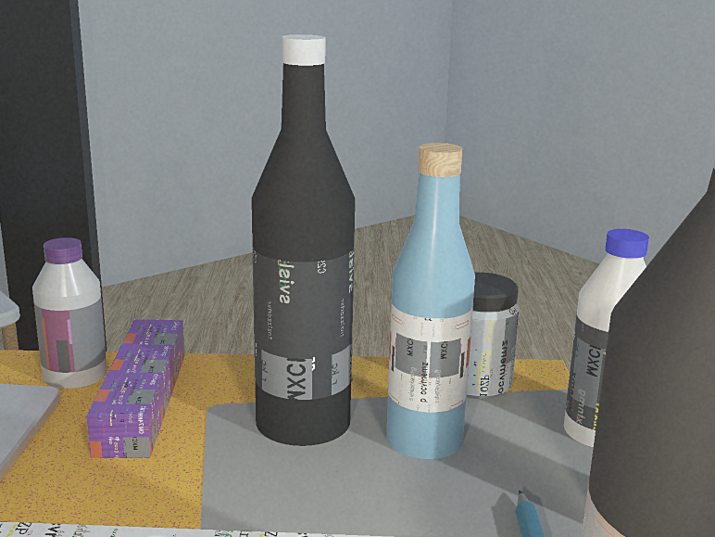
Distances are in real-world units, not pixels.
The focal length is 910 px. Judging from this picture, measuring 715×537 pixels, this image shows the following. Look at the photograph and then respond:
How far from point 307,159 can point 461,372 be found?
192 mm

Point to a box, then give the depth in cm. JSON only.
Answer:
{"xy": [136, 390], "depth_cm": 69.9}

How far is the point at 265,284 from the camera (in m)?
0.66

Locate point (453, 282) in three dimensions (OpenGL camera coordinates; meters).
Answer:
(0.067, -0.010, -0.638)

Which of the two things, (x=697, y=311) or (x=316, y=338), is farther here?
(x=316, y=338)

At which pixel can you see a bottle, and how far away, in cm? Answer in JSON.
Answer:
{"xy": [303, 265], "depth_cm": 64.6}

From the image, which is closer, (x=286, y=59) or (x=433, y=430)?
(x=286, y=59)

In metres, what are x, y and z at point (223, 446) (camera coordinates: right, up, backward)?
(-0.102, -0.136, -0.695)

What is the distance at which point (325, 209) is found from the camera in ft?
2.09

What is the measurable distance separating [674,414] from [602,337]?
35.7cm

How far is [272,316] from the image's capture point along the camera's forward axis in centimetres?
66.6

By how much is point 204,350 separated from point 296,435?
2.08 metres

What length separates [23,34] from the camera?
6.922ft

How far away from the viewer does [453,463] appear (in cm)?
68.0

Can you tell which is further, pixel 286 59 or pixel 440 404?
pixel 440 404

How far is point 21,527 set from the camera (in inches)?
23.49

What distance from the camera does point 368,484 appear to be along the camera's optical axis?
652mm

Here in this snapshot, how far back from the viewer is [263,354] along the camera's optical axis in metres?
0.69

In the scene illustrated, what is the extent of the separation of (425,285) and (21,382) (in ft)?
1.24
